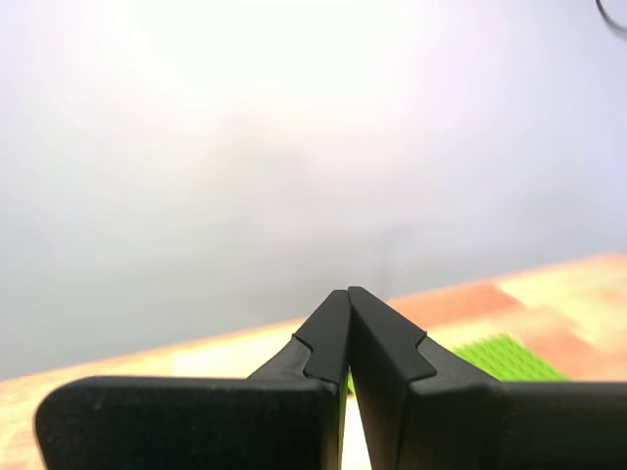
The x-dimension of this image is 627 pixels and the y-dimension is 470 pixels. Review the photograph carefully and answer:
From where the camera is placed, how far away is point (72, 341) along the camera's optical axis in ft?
3.21

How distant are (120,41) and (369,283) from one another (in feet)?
3.08

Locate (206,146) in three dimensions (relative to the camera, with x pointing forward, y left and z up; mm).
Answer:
(949, 258, 217)

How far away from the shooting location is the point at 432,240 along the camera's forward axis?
129.1 cm

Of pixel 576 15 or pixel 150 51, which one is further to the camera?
pixel 576 15

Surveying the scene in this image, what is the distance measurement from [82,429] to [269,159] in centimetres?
100.7

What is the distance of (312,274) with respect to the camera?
117.1cm

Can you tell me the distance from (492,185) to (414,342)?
1.39 metres

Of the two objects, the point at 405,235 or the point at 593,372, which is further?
the point at 405,235

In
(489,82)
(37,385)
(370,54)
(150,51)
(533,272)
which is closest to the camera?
(37,385)

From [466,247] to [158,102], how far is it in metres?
1.07

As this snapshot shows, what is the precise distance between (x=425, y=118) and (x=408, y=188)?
0.693 feet

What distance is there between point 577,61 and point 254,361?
1.44m

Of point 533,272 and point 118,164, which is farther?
point 118,164

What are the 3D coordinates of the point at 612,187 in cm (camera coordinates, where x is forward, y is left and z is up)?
(151.6, -120.1, 18.6)

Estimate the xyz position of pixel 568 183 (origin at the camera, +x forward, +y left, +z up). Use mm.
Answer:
(1430, -966, 190)

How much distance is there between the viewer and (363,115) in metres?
1.07

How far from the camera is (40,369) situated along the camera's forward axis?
3.187 ft

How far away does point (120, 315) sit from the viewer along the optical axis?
1001mm

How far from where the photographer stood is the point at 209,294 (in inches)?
42.12

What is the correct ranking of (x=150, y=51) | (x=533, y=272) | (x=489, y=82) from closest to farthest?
1. (x=533, y=272)
2. (x=150, y=51)
3. (x=489, y=82)

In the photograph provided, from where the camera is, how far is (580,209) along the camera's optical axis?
149.4 centimetres

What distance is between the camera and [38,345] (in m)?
0.95
